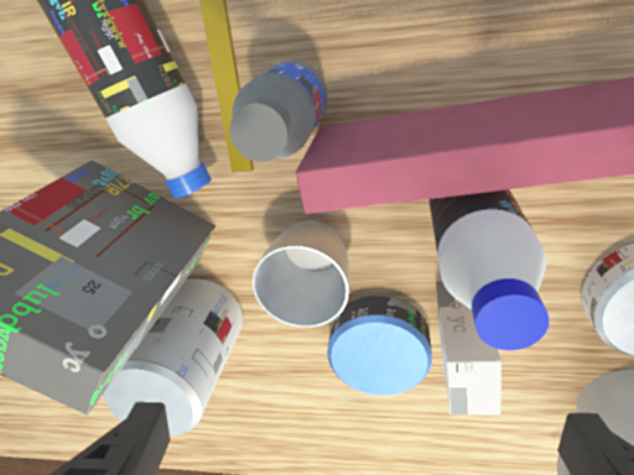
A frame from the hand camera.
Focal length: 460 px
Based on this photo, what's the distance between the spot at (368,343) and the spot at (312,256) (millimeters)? 82 millimetres
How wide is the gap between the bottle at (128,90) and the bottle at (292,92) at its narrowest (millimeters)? 39 millimetres
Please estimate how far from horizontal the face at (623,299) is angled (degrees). 0 deg
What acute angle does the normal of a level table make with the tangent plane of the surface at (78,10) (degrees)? 79 deg
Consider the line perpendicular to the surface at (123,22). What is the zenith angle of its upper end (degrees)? 50 deg
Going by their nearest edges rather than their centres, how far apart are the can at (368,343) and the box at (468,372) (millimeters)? 8 millimetres
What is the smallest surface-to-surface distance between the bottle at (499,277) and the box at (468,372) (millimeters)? 50 millimetres
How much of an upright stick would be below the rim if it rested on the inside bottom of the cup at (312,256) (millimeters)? 59 millimetres
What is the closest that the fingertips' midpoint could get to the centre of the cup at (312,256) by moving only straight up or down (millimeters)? 93 millimetres
